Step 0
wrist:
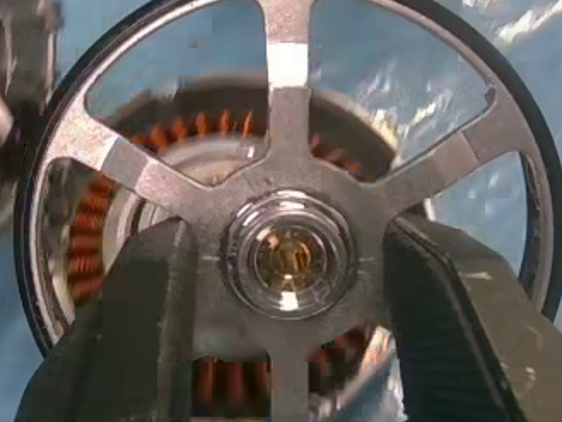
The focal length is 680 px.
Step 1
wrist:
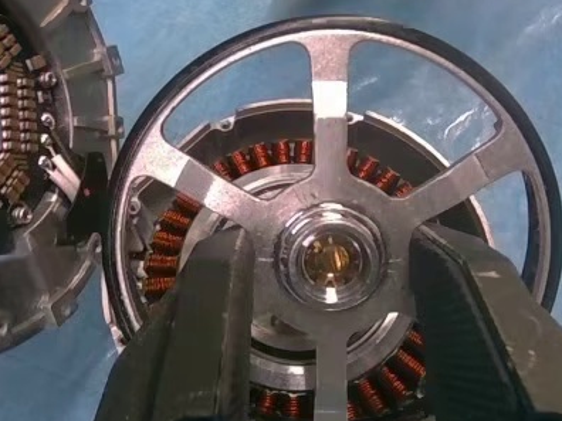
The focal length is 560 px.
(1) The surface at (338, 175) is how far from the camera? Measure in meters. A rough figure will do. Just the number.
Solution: 0.10
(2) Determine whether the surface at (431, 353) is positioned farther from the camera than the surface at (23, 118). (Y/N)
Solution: N
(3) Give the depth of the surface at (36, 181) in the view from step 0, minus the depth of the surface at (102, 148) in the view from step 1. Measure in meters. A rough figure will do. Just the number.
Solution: -0.03
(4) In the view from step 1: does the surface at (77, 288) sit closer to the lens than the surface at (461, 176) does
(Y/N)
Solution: N
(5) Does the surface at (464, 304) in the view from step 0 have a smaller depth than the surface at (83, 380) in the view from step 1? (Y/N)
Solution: Y
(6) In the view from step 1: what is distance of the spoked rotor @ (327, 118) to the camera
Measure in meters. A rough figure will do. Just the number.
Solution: 0.10
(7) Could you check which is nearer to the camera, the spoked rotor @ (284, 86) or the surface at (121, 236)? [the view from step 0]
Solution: spoked rotor @ (284, 86)
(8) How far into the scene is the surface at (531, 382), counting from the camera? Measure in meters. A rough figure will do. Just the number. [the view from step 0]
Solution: 0.06
